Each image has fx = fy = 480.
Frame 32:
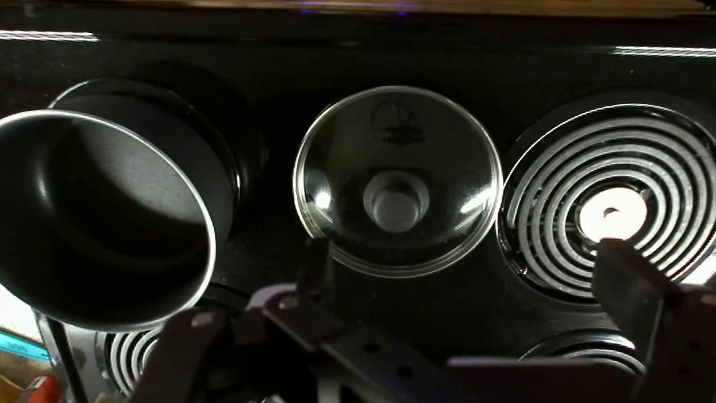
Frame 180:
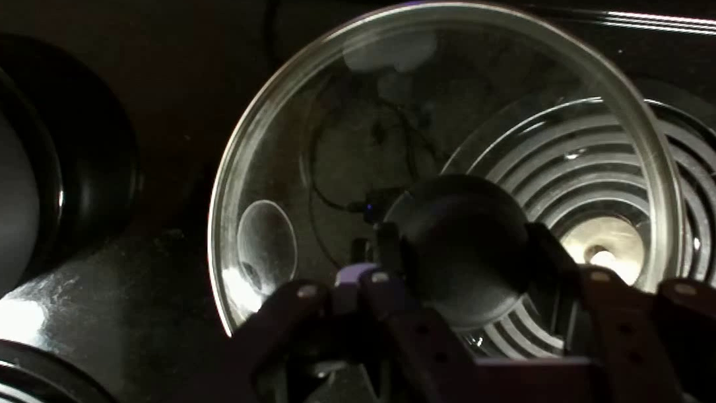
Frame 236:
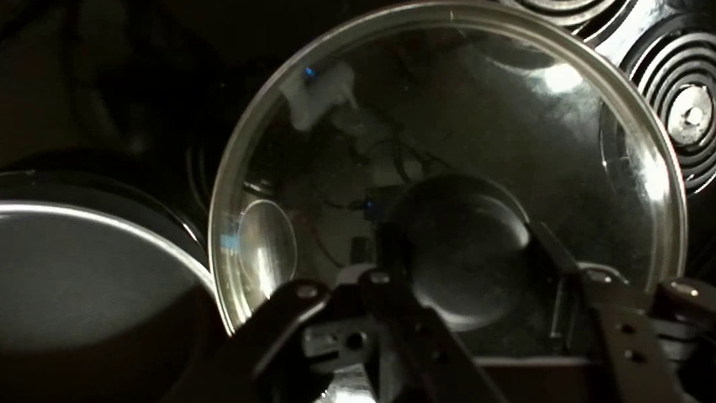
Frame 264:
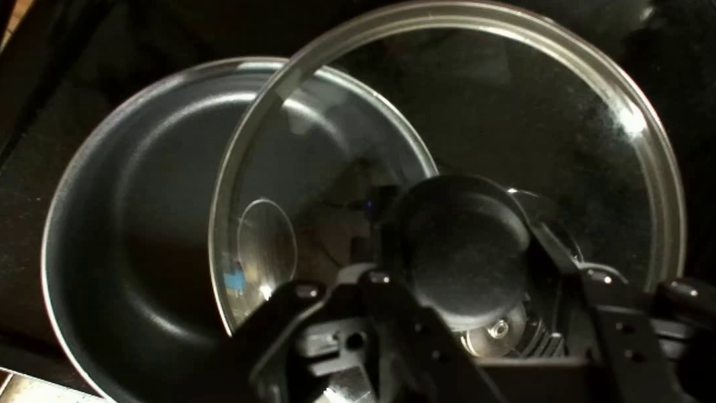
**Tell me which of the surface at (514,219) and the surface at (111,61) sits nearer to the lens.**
the surface at (514,219)

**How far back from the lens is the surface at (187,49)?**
295 mm

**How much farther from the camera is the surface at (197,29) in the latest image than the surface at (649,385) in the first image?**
219 mm

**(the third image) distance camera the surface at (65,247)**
286 mm

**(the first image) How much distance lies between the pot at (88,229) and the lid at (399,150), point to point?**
304 mm

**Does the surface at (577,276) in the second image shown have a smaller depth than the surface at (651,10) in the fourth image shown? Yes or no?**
yes

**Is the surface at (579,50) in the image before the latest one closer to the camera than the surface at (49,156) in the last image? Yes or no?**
yes

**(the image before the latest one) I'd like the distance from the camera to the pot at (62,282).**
290 mm

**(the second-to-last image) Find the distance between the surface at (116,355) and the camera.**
308 mm

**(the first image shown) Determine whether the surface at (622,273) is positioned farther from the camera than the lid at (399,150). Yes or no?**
no

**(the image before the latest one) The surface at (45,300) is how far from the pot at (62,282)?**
14 mm

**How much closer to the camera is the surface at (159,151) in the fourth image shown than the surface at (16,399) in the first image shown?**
331 mm

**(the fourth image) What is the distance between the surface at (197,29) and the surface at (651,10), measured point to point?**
372 mm

